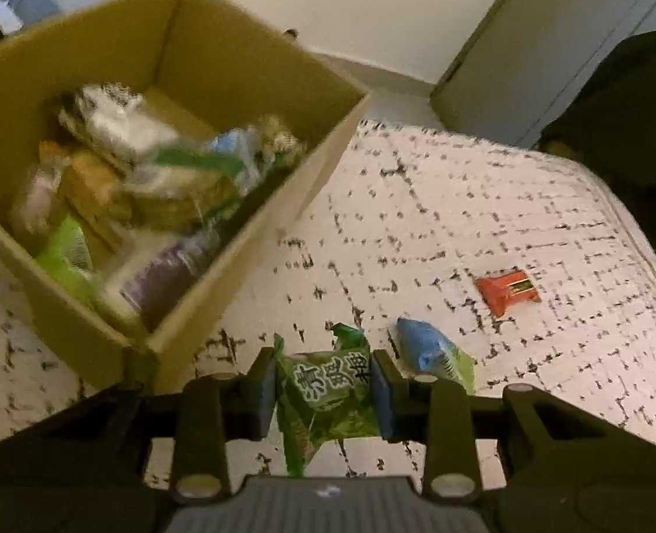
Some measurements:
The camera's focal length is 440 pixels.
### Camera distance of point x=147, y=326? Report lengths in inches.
About 6.3 in

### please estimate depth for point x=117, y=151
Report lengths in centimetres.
About 19.6 cm

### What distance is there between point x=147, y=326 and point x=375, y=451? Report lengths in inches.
About 5.0 in

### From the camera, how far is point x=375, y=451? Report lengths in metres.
About 0.207 m

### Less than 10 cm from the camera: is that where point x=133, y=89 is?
Nope

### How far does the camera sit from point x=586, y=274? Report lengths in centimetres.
About 39.1 cm

